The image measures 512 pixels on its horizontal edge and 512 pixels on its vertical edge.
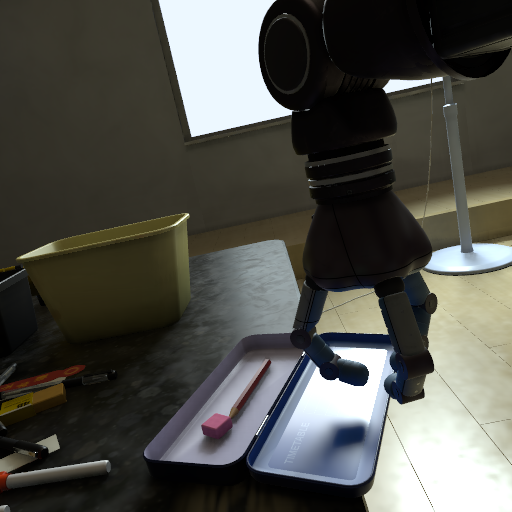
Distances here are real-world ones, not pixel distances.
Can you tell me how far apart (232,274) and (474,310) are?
3.227 feet

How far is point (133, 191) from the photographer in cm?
312.3

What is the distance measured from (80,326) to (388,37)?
57.6 cm

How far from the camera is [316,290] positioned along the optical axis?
355 millimetres

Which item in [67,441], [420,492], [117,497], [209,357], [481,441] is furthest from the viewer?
[481,441]

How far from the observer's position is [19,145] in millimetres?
3055

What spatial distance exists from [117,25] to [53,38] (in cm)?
40.6

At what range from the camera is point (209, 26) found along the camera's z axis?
298.0 centimetres

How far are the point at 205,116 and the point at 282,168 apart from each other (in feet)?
2.01

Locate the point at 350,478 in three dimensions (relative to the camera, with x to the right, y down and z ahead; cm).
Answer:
(6.0, 14.2, 30.0)

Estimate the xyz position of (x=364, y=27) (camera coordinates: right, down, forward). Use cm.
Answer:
(5.5, -11.6, 23.9)

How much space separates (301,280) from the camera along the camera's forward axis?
2.23 meters

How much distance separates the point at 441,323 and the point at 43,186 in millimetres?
2659

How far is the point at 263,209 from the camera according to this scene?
3.15m

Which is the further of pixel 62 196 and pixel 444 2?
pixel 62 196

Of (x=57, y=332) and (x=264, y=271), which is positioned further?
(x=264, y=271)

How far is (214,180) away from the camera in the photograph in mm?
3108

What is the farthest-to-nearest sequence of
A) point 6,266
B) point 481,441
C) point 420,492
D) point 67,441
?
point 6,266, point 481,441, point 420,492, point 67,441

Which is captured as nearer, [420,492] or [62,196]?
[420,492]

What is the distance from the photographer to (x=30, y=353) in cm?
68.9

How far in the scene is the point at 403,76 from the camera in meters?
0.25

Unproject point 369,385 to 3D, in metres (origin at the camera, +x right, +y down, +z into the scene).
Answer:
(0.096, 0.110, 0.401)

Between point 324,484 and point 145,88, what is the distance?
3035 mm
